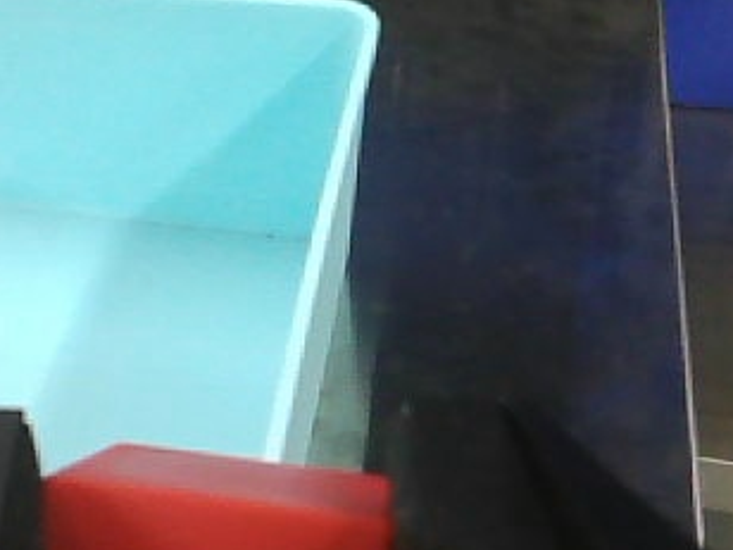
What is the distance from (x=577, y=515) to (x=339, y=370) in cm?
30.8

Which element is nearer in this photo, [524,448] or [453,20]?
[524,448]

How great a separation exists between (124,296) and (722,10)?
2.739 ft

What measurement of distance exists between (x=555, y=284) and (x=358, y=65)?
0.407ft

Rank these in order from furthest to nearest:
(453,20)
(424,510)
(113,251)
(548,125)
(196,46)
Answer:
(453,20), (548,125), (113,251), (196,46), (424,510)

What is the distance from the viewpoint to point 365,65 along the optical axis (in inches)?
13.85

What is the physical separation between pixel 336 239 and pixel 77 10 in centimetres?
12.4

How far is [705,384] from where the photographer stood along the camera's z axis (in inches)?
36.62

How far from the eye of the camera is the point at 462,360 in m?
0.407

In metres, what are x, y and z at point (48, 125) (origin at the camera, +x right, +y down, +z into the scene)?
(-0.115, -0.054, 0.418)

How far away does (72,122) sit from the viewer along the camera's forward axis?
0.415 m

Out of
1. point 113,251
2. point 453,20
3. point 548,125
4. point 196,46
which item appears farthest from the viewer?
point 453,20

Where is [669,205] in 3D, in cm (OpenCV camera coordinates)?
(11.3, -2.7, 46.4)

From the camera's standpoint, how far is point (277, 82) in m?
0.392

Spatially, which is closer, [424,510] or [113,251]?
[424,510]

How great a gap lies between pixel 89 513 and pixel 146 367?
289 millimetres

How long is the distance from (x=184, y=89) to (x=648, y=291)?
176 mm

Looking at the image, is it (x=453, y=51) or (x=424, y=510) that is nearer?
(x=424, y=510)

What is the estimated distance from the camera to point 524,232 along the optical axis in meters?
0.451

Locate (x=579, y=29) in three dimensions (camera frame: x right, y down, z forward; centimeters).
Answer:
(9.6, -11.1, 54.4)

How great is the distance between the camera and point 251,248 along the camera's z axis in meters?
0.436

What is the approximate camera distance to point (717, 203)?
43.13 inches

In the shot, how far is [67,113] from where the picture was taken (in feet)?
1.354
